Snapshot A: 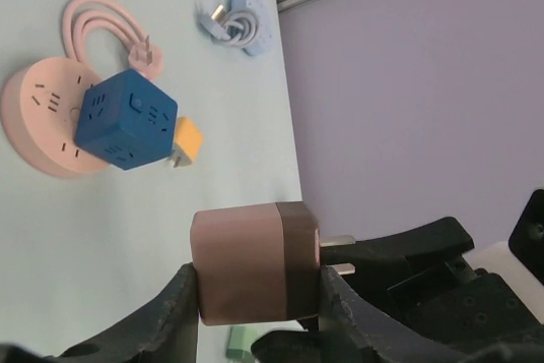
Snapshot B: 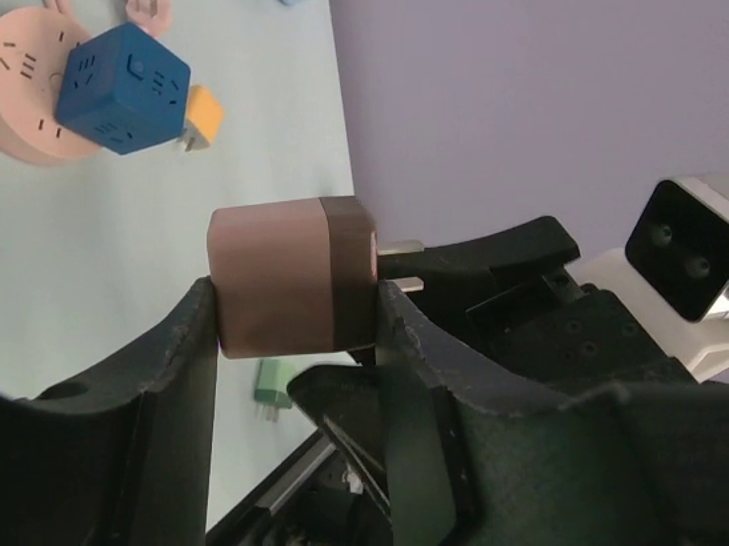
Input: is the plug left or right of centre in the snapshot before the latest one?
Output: left
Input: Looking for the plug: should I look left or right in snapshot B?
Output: left
